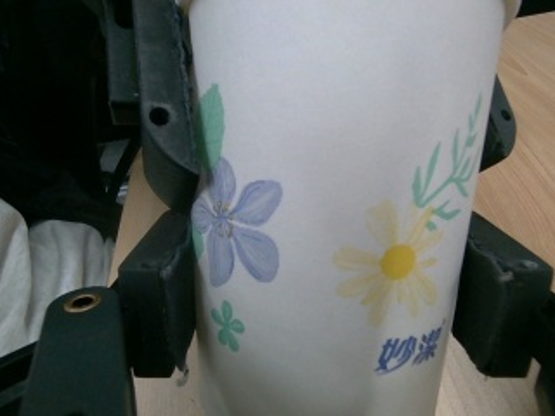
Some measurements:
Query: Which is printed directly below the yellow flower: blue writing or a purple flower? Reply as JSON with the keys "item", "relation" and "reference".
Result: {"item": "blue writing", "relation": "below", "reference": "yellow flower"}
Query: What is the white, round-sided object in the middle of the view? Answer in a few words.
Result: A paper cup
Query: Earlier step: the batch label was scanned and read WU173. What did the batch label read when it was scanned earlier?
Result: The batch label read WU173.
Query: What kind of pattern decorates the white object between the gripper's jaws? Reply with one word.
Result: Floral
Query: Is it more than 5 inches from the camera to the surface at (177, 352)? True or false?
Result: False.
